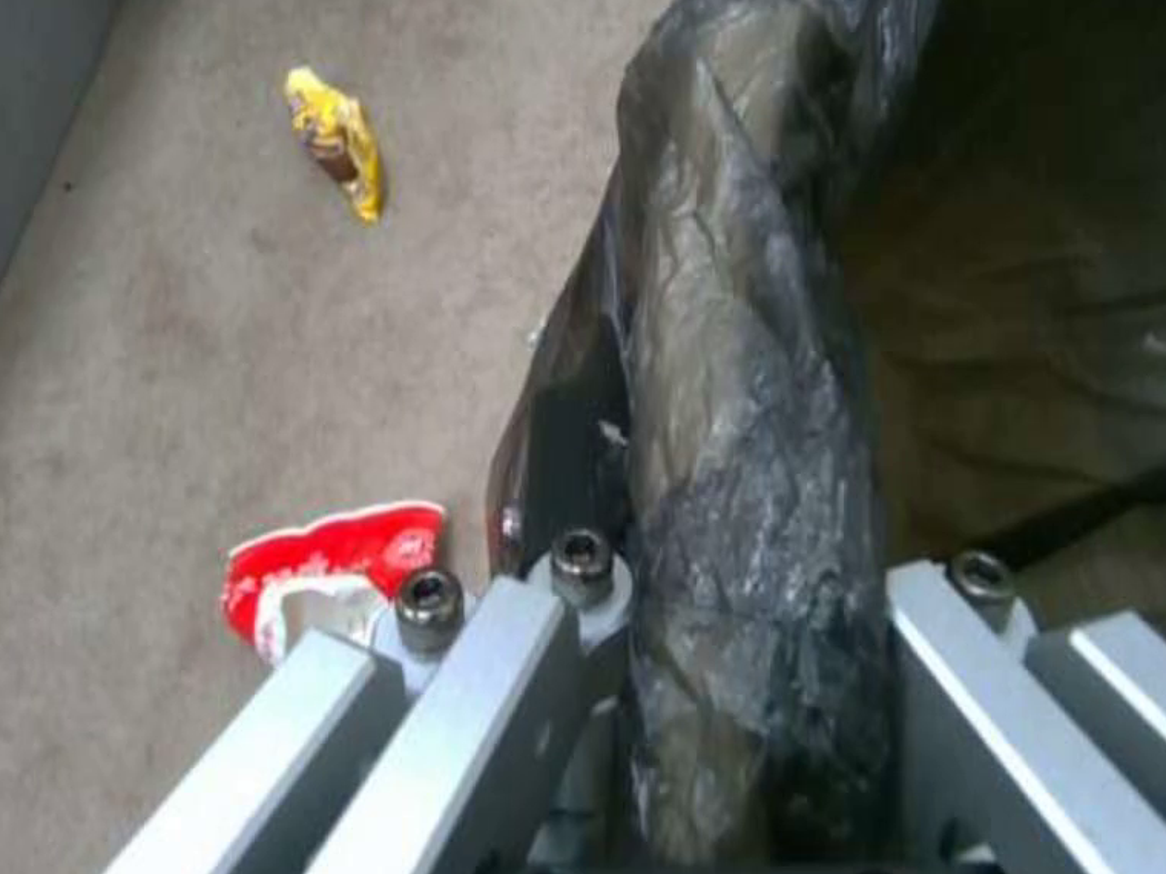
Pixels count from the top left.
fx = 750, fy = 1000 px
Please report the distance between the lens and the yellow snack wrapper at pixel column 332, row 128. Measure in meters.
~0.813 m
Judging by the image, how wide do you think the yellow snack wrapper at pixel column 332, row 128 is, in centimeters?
~6.4 cm
